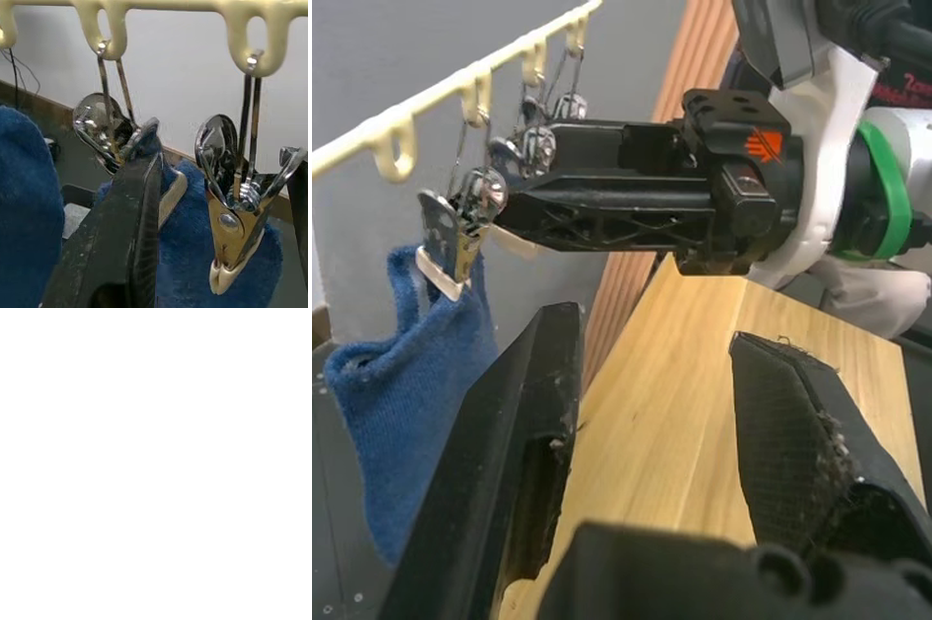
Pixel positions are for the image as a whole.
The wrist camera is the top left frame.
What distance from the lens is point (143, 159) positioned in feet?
0.316

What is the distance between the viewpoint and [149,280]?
0.074m

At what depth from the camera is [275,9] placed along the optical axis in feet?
0.264

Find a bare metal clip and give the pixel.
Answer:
(235, 216)

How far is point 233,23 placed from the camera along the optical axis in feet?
0.283

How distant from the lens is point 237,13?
0.277 ft

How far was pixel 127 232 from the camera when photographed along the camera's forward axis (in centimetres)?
7.0

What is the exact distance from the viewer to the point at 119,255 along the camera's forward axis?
2.60 inches
